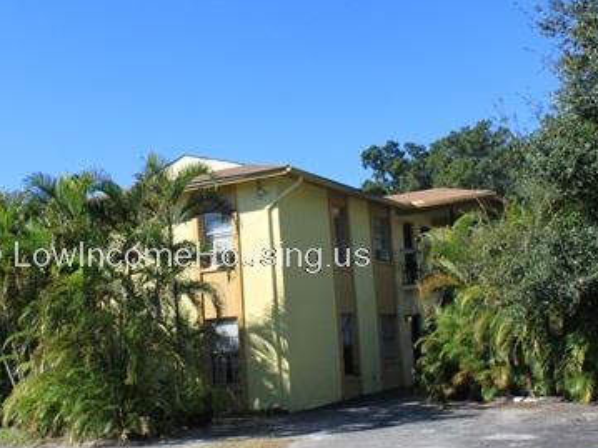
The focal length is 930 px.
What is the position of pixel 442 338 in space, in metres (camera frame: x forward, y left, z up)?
(23.28, -3.52, -2.84)

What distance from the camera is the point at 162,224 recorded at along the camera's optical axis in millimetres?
19744

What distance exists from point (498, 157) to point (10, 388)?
41.3ft

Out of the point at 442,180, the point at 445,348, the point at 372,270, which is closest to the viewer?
the point at 445,348

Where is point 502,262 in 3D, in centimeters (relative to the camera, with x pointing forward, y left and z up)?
(2067, -441, -84)

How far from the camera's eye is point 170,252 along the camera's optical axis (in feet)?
64.6

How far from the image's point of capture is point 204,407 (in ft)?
66.6

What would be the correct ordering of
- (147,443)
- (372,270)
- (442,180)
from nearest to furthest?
(147,443) < (372,270) < (442,180)

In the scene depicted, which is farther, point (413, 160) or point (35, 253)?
point (413, 160)

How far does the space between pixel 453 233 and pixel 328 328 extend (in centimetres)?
412

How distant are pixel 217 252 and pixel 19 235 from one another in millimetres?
5033

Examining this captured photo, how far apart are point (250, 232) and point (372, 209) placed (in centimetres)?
581

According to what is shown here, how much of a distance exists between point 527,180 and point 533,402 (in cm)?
568

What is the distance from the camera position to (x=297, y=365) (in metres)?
23.0

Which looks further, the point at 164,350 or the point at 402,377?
the point at 402,377

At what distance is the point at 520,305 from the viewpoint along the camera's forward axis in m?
20.1

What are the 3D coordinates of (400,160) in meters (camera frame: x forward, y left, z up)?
(75.44, -8.09, 5.05)

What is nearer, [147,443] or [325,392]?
[147,443]

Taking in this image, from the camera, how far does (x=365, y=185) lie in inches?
2679

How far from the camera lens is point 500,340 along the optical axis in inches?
852

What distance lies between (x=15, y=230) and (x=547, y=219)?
11.8 m

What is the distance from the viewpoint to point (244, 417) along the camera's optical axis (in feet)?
72.5

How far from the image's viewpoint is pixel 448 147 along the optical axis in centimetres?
7101
